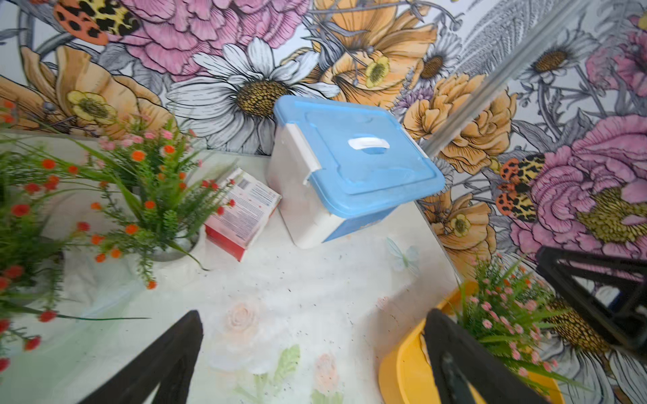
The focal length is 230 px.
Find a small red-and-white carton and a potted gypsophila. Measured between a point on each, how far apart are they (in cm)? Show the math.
Small red-and-white carton: pixel (234, 228), depth: about 37.0 cm
Potted gypsophila: pixel (149, 163), depth: about 24.5 cm
Gap across the image: about 9.4 cm
Depth gap = 37.0 - 24.5 = 12.5 cm
Straight-line distance = sqrt(gap across the image^2 + depth gap^2) = sqrt(9.4^2 + 12.5^2) = 15.6 cm
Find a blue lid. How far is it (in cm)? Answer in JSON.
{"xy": [371, 177], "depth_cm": 37.5}
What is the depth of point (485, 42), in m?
0.525
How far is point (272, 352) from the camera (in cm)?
33.1
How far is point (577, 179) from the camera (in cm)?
48.7
